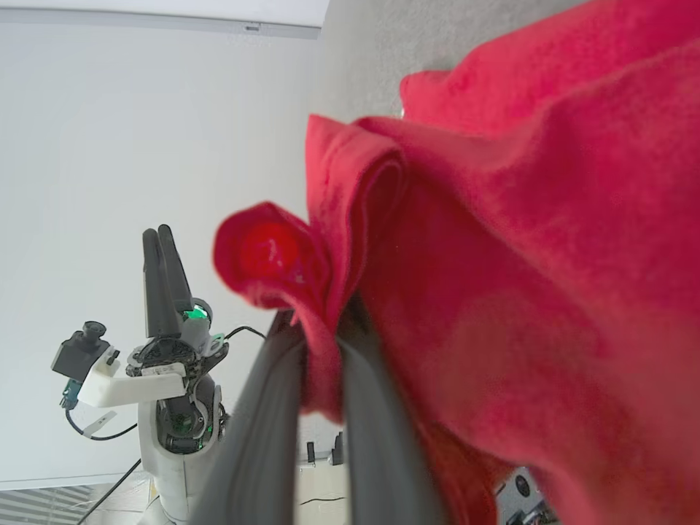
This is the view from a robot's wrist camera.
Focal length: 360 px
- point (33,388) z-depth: 81cm.
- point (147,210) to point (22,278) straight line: 33cm.
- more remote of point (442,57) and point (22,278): Point (22,278).
